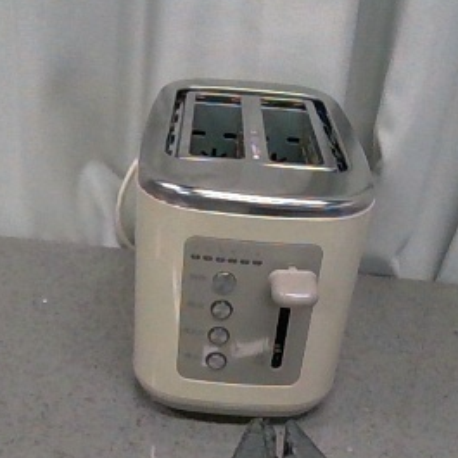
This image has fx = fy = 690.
Tell me the width of the toaster seen at x=213, y=182 in the real world. I need it in mm. Tell me briefly.
The width across the toaster seen at x=213, y=182 works out to 141 mm.
Where along the depth axis is the toaster seen at x=213, y=182, counting from the camera, in mm? Tell me briefly.
The toaster seen at x=213, y=182 is at a depth of 407 mm.
